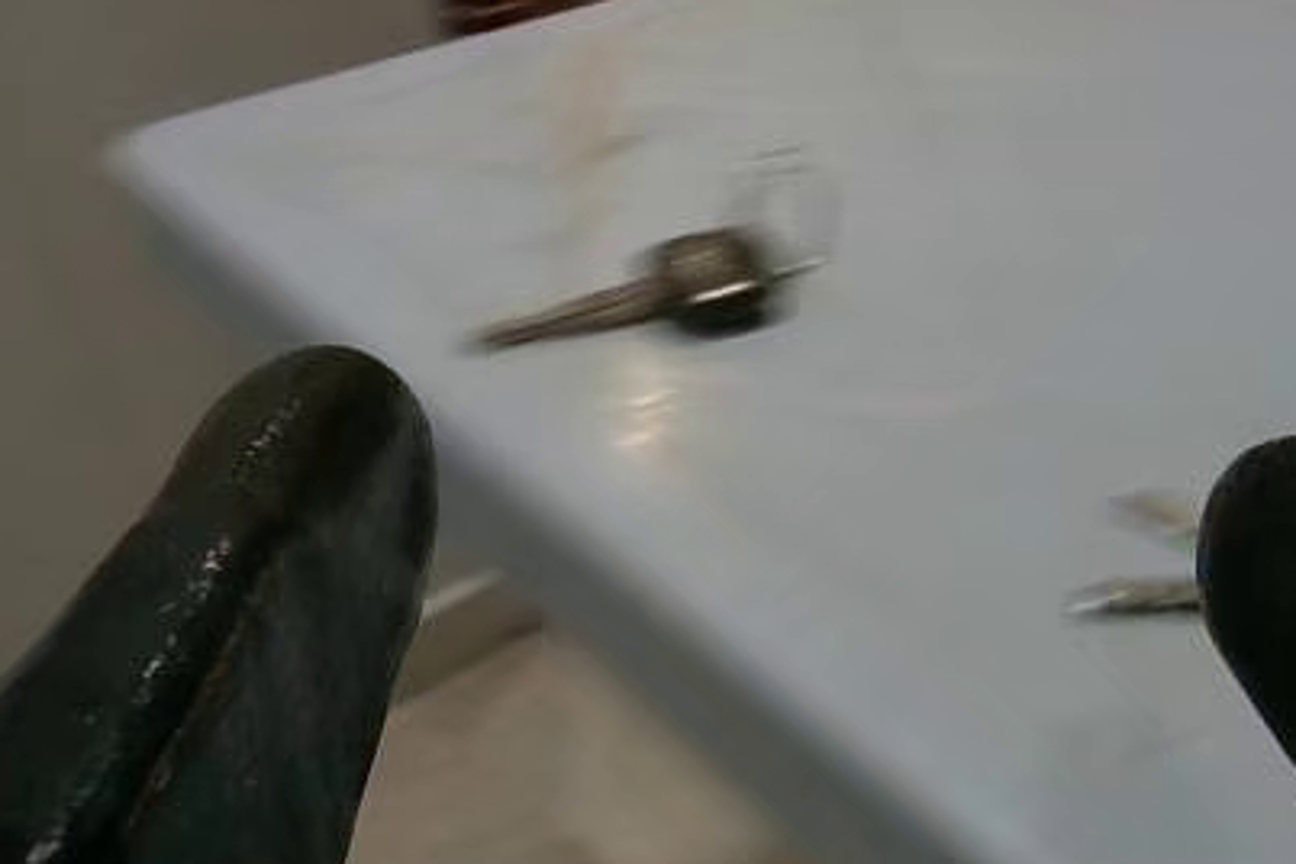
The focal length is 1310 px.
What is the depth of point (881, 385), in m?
0.31
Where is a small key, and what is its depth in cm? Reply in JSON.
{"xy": [707, 282], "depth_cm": 32.7}
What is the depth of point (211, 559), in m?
0.07
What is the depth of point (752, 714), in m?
0.23
